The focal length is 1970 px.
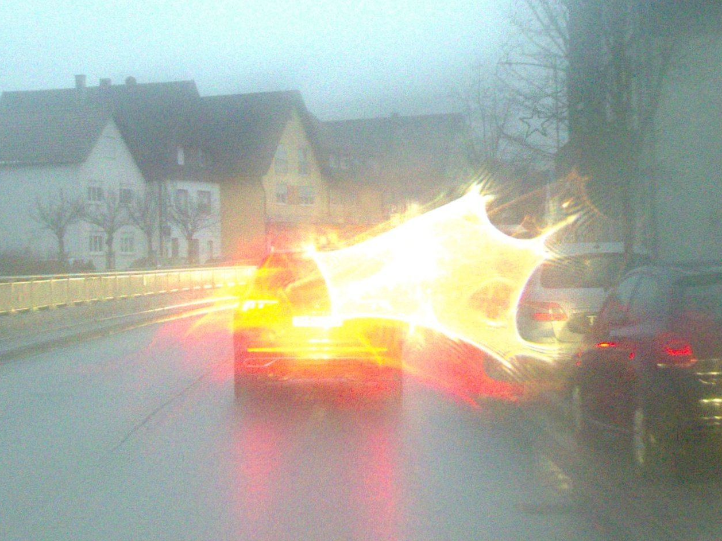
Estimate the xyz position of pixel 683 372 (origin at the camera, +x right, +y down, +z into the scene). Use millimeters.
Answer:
(2077, 650, 12720)

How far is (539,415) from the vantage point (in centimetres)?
2016

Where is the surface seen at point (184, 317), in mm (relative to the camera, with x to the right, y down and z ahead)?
(-1788, 470, 19835)

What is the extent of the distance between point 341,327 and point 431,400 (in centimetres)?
118

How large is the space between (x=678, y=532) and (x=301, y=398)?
946 cm

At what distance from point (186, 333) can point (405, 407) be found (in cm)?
236

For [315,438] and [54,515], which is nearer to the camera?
[54,515]

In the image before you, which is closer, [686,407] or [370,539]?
[370,539]

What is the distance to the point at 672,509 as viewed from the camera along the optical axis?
12.3m

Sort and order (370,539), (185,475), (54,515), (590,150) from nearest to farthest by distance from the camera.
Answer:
(370,539) < (54,515) < (185,475) < (590,150)

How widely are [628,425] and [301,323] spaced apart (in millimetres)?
7641

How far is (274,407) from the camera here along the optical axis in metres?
19.9

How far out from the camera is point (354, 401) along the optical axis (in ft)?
65.4

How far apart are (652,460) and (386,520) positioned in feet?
7.46

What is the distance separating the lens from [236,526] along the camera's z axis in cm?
1135

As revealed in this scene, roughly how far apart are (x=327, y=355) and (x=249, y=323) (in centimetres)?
85

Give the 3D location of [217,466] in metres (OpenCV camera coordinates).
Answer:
(-1.02, 1.39, 13.99)

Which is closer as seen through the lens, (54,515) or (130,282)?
(54,515)

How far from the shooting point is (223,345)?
1998 cm

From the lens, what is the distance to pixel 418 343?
20015 millimetres

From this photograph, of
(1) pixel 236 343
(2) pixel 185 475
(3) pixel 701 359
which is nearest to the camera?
(3) pixel 701 359

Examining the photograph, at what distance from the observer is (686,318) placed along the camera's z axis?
501 inches

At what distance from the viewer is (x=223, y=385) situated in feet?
65.4
